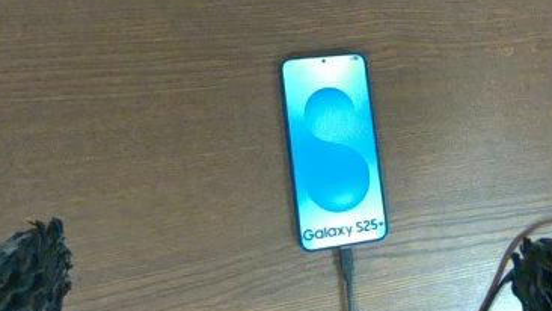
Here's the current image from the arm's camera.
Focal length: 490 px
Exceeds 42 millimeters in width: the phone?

yes

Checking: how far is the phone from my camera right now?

409 millimeters

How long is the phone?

157 millimeters

